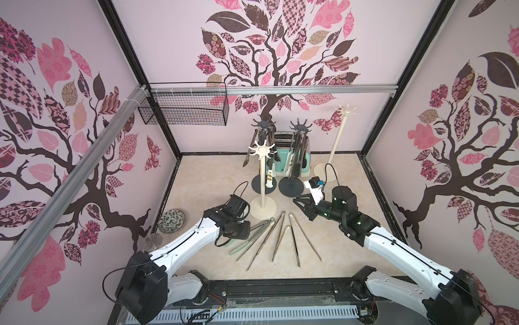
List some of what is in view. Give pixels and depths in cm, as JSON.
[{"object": "steel tongs white tips", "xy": [288, 167], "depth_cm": 86.1}, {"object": "grey utensil rack", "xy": [293, 186], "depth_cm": 107.1}, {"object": "white handled tongs", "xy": [272, 173], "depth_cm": 73.7}, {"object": "steel tongs", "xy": [290, 215], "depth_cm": 96.6}, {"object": "slim steel tongs", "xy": [279, 232], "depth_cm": 89.5}, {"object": "long steel tongs", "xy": [272, 222], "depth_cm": 93.8}]
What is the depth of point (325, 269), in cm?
81.7
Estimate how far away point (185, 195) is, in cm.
103.7
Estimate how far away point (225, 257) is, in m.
0.84
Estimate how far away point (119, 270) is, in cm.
40.6
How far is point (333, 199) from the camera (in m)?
0.61
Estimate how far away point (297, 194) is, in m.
1.05
